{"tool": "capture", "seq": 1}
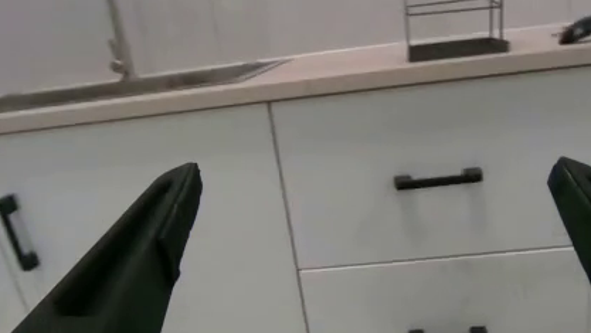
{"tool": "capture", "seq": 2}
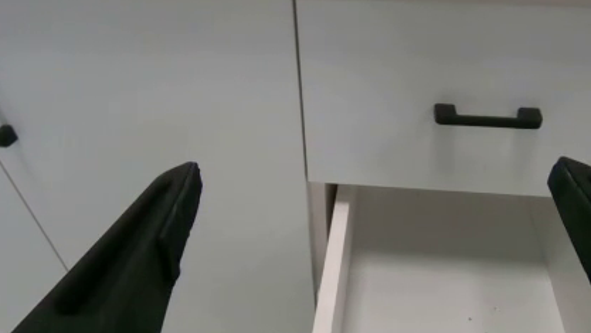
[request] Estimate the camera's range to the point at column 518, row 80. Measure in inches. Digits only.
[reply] 16.5
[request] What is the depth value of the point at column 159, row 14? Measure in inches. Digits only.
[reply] 17.7
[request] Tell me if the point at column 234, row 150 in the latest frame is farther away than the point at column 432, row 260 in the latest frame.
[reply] No
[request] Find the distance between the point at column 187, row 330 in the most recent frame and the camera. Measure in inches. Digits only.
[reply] 30.5
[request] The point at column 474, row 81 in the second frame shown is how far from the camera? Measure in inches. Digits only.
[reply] 16.9
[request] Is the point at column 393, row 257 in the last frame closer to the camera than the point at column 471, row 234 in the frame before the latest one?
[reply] No
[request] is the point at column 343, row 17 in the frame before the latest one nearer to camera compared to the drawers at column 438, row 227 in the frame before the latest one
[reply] No
